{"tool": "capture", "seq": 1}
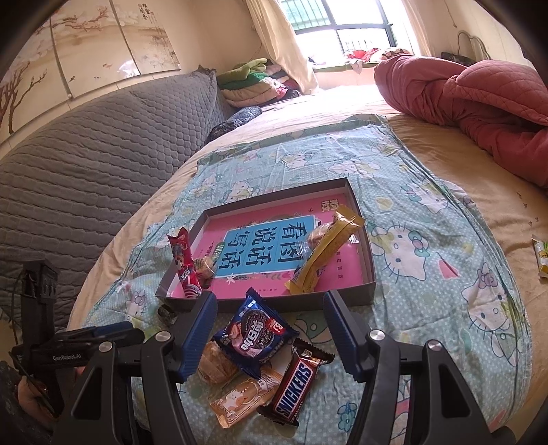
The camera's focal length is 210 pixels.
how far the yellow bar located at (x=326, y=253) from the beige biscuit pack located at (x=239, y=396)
My estimate is 17.3 cm.
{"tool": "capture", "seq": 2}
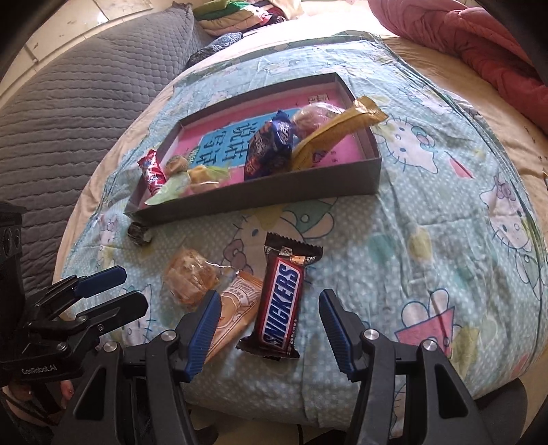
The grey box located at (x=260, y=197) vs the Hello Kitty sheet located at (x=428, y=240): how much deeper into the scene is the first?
It's 6.1 cm deeper.
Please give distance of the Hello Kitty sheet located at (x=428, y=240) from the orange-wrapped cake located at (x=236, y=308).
Straight line: 15.3 cm.
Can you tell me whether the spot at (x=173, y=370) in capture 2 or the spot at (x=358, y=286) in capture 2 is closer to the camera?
The nearer one is the spot at (x=173, y=370) in capture 2.
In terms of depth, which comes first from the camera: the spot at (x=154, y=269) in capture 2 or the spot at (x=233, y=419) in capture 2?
The spot at (x=233, y=419) in capture 2 is nearer the lens.
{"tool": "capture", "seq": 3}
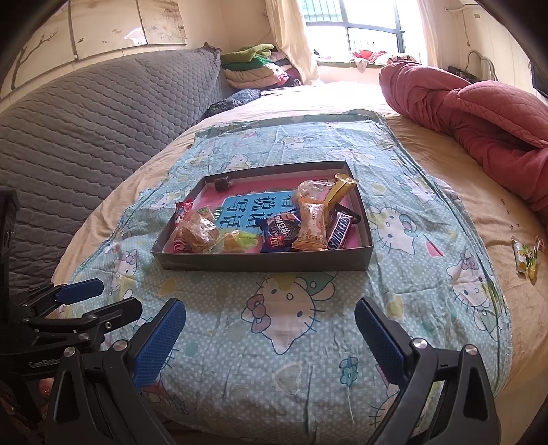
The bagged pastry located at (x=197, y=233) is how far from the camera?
Its depth is about 27.9 cm.
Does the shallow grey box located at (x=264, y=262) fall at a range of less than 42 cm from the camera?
yes
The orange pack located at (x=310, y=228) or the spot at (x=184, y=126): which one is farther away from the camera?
The spot at (x=184, y=126) is deeper.
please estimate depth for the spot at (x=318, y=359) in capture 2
Close to 12.0 cm.
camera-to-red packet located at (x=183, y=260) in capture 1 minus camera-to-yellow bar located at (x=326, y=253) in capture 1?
About 5.9 cm.
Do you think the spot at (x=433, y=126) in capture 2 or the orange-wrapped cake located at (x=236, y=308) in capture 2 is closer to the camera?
That would be the orange-wrapped cake located at (x=236, y=308) in capture 2.
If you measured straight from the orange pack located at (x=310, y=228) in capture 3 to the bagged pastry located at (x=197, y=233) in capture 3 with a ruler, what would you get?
They're about 15.3 cm apart.
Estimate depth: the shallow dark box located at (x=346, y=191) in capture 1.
It's 35.5 cm away.
